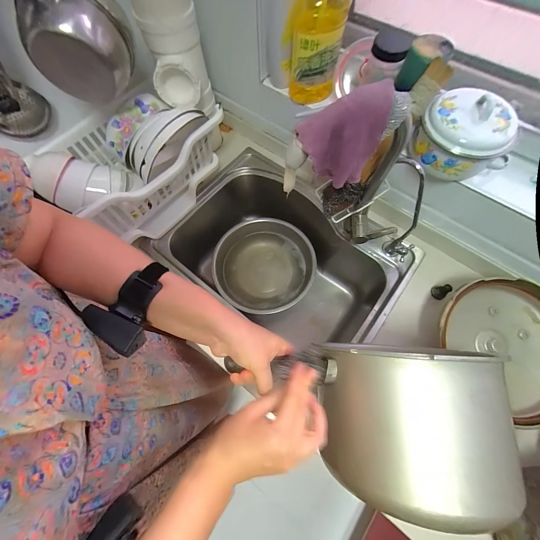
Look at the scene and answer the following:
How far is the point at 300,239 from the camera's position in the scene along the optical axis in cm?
78.5

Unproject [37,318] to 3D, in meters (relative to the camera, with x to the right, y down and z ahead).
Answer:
(-0.194, 0.040, 0.201)

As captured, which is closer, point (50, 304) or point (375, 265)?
point (50, 304)

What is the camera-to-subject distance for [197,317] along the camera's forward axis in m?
0.284

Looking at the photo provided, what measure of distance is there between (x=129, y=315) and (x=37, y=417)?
11.3cm

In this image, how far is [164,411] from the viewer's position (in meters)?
0.405

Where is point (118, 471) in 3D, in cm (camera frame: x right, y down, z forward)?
(-18.4, 24.4, 29.3)

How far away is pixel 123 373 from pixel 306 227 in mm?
622

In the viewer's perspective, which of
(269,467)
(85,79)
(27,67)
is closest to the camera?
(269,467)

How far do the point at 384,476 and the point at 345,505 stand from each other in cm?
118.2

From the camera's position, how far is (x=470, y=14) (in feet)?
1.290

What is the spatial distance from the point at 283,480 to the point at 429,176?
148.9cm

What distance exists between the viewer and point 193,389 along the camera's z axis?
501 millimetres

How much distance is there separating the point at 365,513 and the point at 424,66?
5.103ft

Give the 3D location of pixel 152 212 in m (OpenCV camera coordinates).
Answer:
(-0.290, -0.143, 0.597)

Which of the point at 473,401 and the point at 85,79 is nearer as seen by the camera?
the point at 473,401

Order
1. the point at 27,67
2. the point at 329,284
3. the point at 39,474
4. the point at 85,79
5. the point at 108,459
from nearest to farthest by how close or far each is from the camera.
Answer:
the point at 39,474 → the point at 108,459 → the point at 85,79 → the point at 27,67 → the point at 329,284

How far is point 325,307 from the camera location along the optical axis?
1.074m

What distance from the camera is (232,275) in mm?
800

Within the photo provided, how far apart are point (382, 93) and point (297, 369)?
0.348 meters

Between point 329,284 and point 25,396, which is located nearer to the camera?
point 25,396

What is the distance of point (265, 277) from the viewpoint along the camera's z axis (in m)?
0.795

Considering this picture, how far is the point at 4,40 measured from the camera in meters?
0.441
